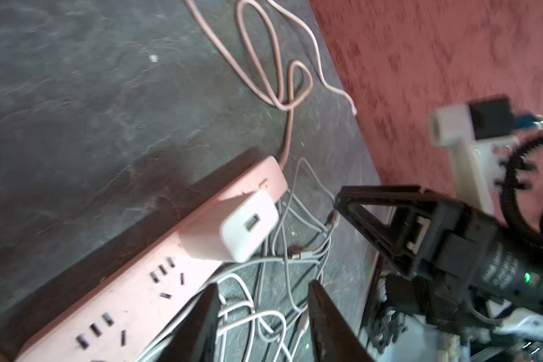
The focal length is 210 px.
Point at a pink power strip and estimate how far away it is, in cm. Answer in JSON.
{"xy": [106, 328], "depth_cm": 12.1}
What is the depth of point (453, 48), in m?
0.455
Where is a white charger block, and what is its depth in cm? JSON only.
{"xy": [224, 236], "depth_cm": 11.9}
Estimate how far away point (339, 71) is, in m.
0.605
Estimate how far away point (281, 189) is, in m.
0.251
